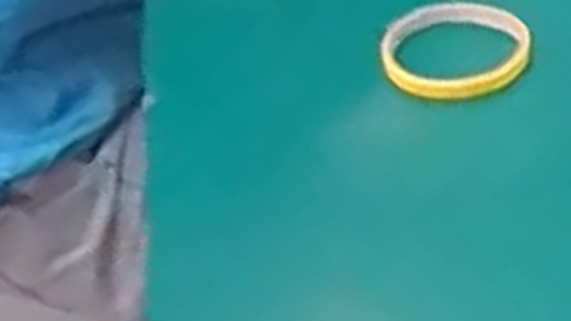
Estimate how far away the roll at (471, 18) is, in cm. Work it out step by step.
Endpoints: (378, 49), (532, 49)
Physical size ≈ 9.4 cm
Apparent size = 532 - 378 = 154 px
Focal length ≈ 1400 px
Distance = focal length × physical size / apparent size = 1400 × 9.4 / 154 = 85.5 cm
